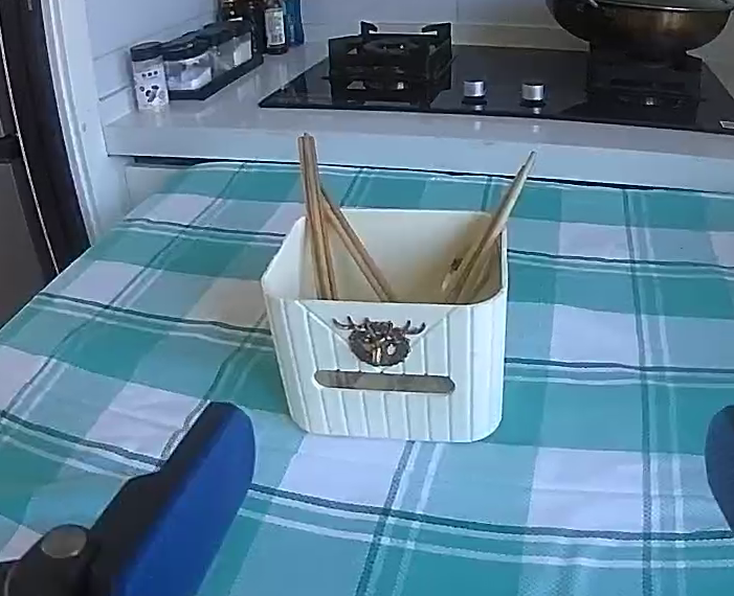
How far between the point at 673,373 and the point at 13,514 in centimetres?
53.9

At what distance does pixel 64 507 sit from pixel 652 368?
479 millimetres

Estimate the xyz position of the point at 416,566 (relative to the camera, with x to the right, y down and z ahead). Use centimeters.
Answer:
(2.5, 16.8, 37.6)

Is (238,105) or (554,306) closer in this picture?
(554,306)

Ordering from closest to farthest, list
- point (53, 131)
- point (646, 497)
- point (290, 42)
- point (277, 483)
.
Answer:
point (646, 497) → point (277, 483) → point (53, 131) → point (290, 42)

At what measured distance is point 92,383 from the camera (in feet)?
1.776

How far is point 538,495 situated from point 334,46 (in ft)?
2.771

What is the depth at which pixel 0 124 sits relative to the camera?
0.958 m

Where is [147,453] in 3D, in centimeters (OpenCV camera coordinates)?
(-17.3, 12.2, 47.1)

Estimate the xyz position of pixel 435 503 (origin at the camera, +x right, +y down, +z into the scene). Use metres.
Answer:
(0.042, 0.139, 0.417)

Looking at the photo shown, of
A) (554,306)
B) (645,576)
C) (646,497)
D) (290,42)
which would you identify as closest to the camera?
(645,576)

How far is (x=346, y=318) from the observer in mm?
407

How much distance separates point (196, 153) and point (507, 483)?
2.333ft

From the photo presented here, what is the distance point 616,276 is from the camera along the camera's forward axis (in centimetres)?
61.5

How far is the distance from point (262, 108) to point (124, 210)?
12.00 inches

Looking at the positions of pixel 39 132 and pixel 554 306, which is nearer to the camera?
pixel 554 306

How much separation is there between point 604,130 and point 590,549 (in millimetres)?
606

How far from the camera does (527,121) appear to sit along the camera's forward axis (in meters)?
0.841

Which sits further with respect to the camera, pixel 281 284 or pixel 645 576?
pixel 281 284

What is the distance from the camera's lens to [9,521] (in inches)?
16.23

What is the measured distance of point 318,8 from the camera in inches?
51.97

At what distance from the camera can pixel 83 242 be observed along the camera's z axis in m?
1.016

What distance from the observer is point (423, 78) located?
1005 millimetres
